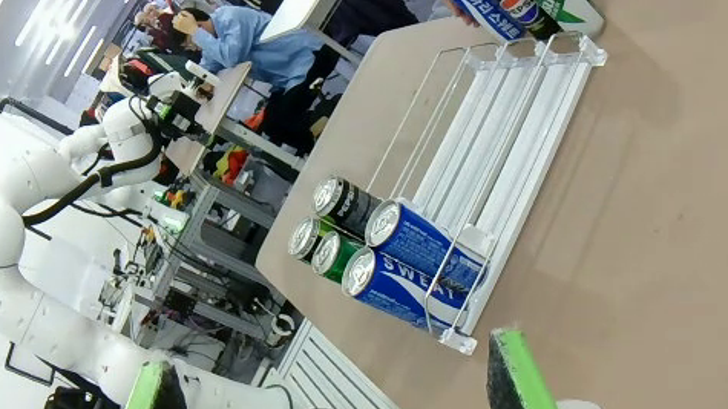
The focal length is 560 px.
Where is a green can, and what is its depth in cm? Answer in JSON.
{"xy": [334, 250], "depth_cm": 60.4}
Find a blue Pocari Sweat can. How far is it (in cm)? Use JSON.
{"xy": [399, 232], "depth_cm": 53.2}
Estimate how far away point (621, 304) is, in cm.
45.1
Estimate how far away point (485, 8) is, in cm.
72.6
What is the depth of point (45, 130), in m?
3.74
